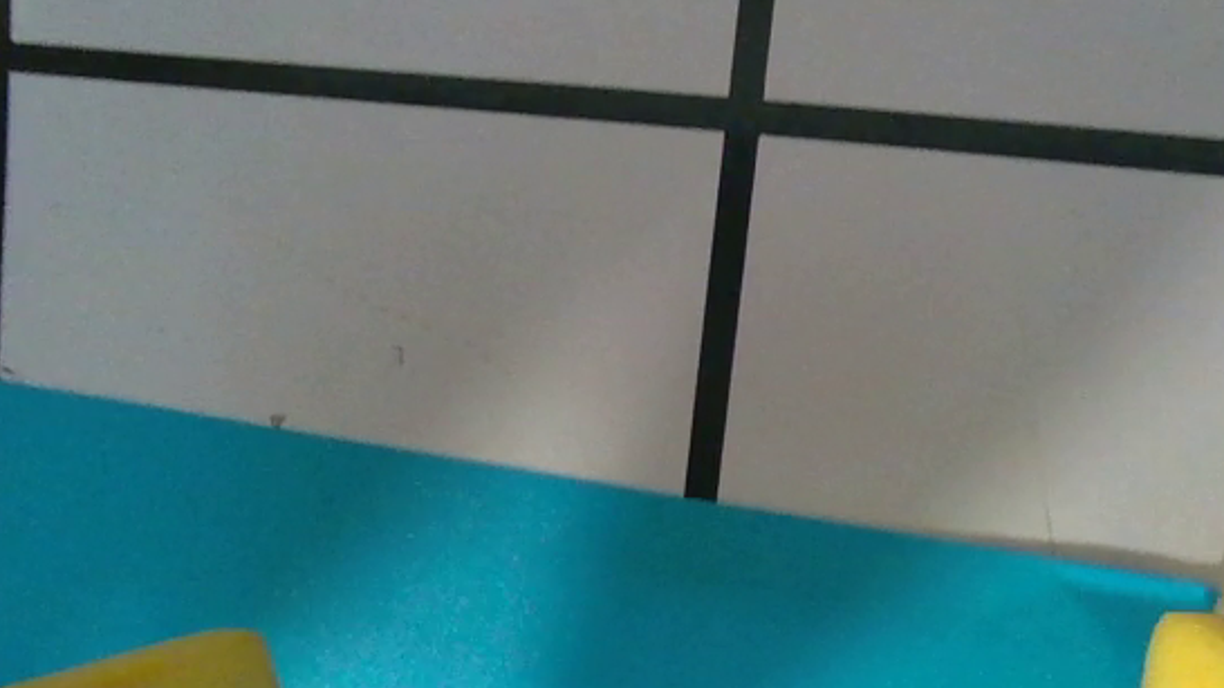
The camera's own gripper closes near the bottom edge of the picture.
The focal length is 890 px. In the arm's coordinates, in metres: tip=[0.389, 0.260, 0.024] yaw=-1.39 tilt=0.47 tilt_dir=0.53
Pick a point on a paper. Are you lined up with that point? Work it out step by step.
Paper: pixel (640, 671)
Going straight down, the gripper lands at: (719, 632)
Error right in the picture ≈ -0.010 m
Error up in the picture ≈ -0.005 m
Picture right, in the arm's axes = (cos(yaw), sin(yaw)) = (cos(-1.39), sin(-1.39)) = (0.180, -0.984)
Picture up, in the arm's axes = (-sin(yaw), cos(yaw)) = (0.984, 0.180)
Move = error right × picture right + error up × picture up = -0.010 × (0.180, -0.984) + (-0.005) × (0.984, 0.180) = (-0.007, 0.009) m
Goal = tip + move = (0.389, 0.260) + (-0.007, 0.009) = (0.382, 0.269) m
Distance to move = √((-0.007)² + 0.009²) = 0.011 m
Lined up (within 0.02 m)? 0.011 < 0.02, so yes
